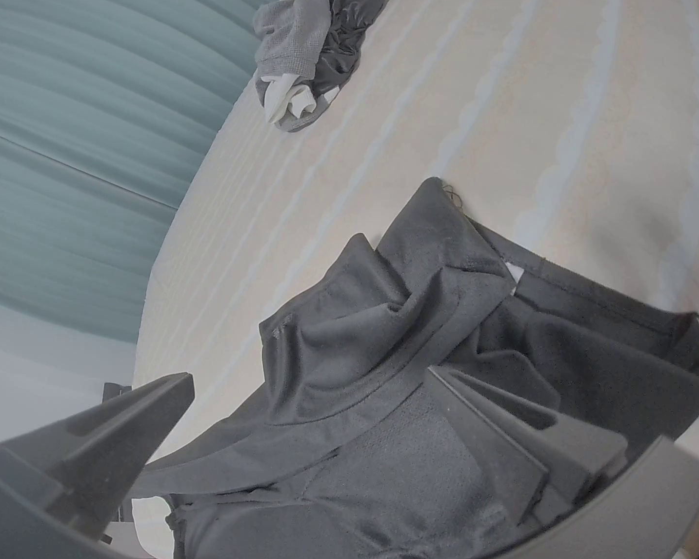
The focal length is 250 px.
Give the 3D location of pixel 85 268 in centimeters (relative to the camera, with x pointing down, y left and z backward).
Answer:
(-1.9, 195.3, -126.0)

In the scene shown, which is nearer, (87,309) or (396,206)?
(396,206)

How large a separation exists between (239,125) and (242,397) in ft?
2.59

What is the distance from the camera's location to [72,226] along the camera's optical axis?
1042 mm

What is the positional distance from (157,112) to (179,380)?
163.5 cm

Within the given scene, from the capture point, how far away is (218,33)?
2.764 feet

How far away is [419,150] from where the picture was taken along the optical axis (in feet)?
0.60

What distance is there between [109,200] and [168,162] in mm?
492

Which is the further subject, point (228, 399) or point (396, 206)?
point (228, 399)

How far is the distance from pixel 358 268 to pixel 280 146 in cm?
30.7

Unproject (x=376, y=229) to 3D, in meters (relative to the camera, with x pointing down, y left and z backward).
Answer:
(-0.038, -0.021, -0.196)

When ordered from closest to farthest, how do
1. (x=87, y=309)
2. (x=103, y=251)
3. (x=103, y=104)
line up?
(x=103, y=104) → (x=103, y=251) → (x=87, y=309)

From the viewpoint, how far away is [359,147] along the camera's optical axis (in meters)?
0.23

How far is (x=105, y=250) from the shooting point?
1.29m

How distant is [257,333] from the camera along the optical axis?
0.27 meters

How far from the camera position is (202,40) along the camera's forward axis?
825 millimetres

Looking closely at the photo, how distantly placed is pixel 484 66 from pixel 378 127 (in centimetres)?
11.0

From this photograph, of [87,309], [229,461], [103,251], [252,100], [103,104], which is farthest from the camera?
[87,309]

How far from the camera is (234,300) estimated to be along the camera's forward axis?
1.080 ft

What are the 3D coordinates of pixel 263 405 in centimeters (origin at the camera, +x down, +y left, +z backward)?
(11.6, 7.4, -21.1)

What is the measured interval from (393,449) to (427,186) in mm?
158

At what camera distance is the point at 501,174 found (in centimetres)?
13.9

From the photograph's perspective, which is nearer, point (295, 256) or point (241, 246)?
point (295, 256)
